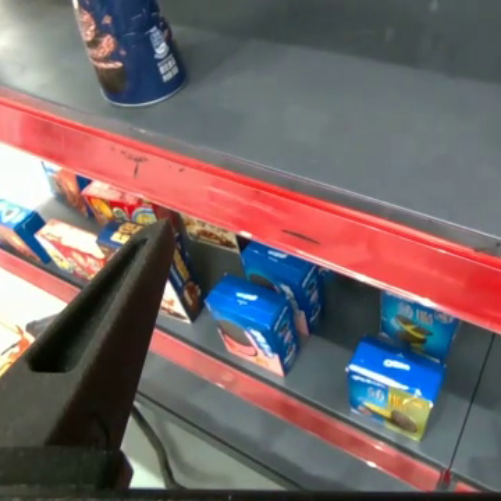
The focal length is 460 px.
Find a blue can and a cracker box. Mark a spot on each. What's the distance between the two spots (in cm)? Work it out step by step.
Blue can: at (124, 28), depth ≈ 29.6 cm
Cracker box: at (252, 312), depth ≈ 56.5 cm
Difference in the image plane ≈ 22.7 cm
Depth difference = 56.5 − 29.6 = 26.9 cm
Total distance = √(difference in the image plane² + depth difference²) = √(22.7² + 26.9²) = 35.2 cm
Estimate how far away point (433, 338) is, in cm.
59.2
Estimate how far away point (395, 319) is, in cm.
60.6
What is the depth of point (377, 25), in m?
0.386
